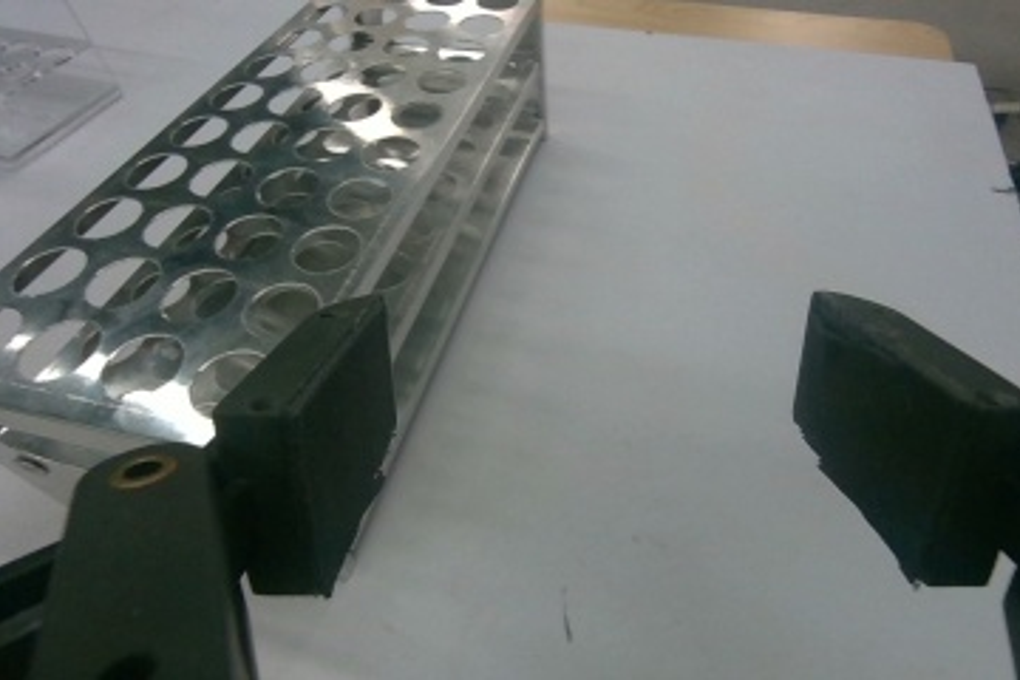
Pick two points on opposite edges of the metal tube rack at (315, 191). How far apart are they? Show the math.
Real size: about 25.4 cm
Edges: (42, 488), (541, 55)
Size in the image = sqrt((541 - 42)^2 + (488 - 55)^2) = 661 px
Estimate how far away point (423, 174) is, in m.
0.19
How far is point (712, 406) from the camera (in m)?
0.22
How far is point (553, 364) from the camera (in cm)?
23.4
